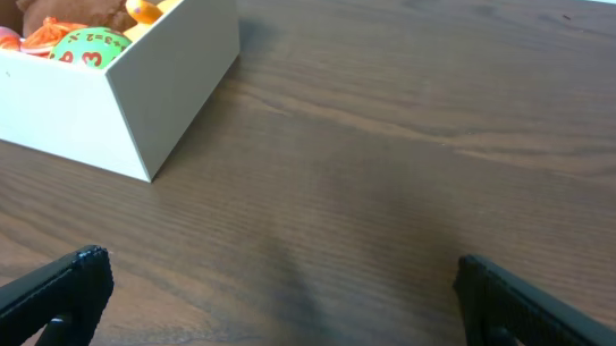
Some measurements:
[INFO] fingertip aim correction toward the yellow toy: left: 10.8 centimetres and up: 4.8 centimetres
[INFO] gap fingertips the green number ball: 20.6 centimetres
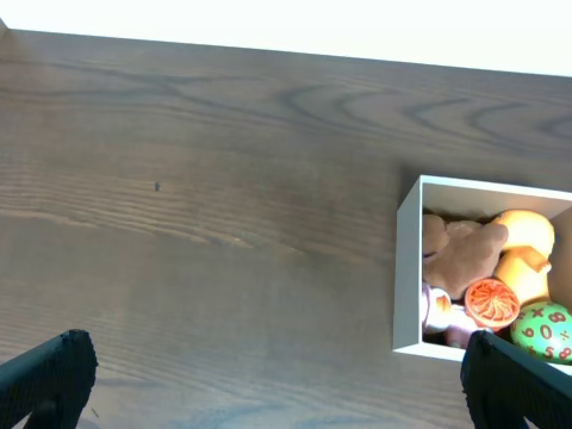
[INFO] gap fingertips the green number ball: 39.6 centimetres
